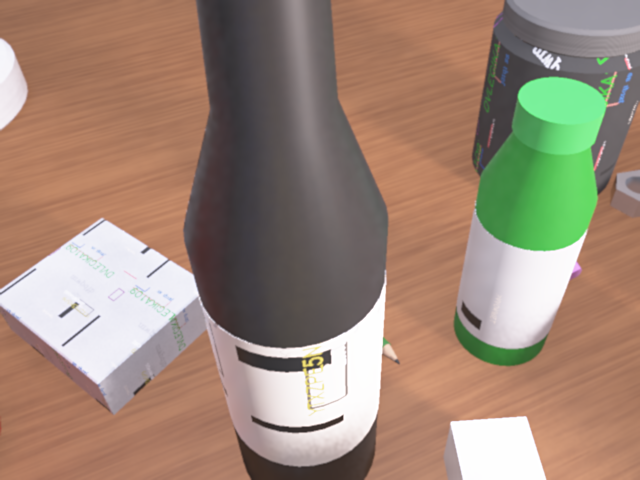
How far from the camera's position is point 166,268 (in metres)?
0.323

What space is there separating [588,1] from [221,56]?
0.852ft

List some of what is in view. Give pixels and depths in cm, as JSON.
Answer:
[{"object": "bottle", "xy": [529, 222], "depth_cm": 24.2}]

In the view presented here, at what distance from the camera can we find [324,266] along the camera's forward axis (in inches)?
6.45

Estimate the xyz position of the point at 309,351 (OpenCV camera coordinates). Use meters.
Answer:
(-0.003, 0.032, 0.184)

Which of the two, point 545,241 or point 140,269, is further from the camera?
point 140,269

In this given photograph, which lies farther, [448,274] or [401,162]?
[401,162]

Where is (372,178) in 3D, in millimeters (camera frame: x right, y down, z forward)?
(15, -17, 177)

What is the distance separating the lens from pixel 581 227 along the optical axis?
0.812 ft

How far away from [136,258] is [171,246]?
1.81 inches

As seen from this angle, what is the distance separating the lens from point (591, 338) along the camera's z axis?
31.8 centimetres

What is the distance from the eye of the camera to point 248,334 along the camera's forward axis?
0.592 ft

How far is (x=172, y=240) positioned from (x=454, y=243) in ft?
0.544

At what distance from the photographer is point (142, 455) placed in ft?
0.928

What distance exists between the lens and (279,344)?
180 millimetres

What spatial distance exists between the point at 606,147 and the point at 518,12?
0.300ft

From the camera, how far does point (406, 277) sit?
35.0 centimetres

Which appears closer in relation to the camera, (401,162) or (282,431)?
(282,431)
